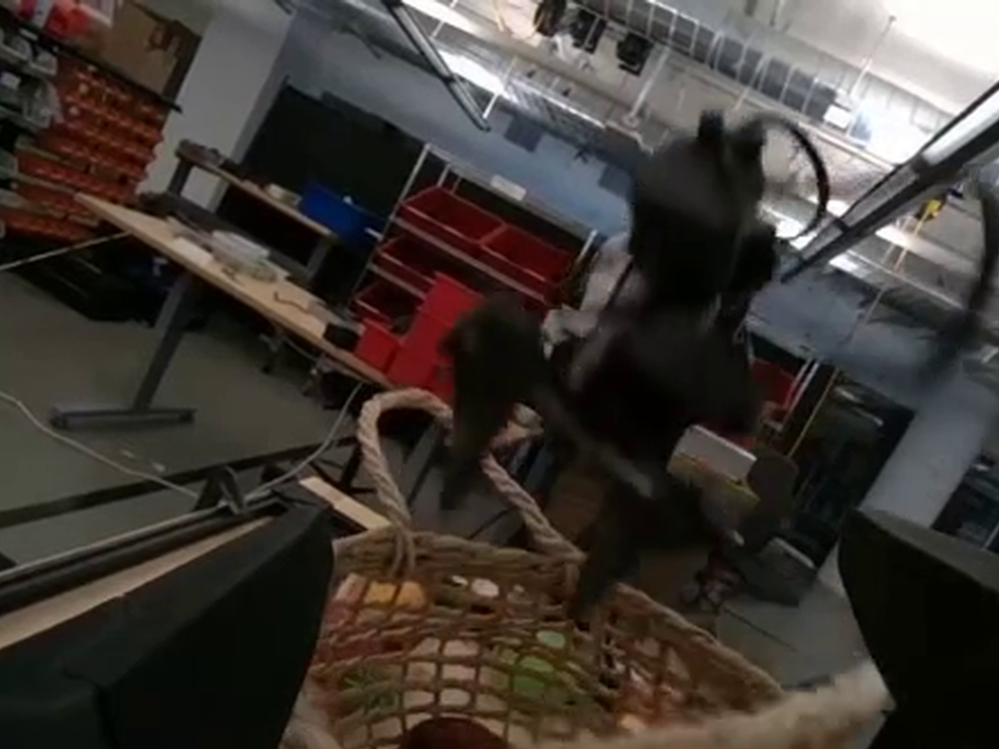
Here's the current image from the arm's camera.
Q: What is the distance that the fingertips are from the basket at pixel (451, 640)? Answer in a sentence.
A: The straight-line distance between the gripper tips and the basket at pixel (451, 640) is 14in.
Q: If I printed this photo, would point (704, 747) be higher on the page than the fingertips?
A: No.
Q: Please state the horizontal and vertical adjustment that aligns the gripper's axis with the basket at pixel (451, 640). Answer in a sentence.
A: To line the gripper up with the basket at pixel (451, 640) in its own frame, it should move 2in left and 9in down.
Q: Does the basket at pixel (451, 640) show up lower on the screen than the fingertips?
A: Yes.
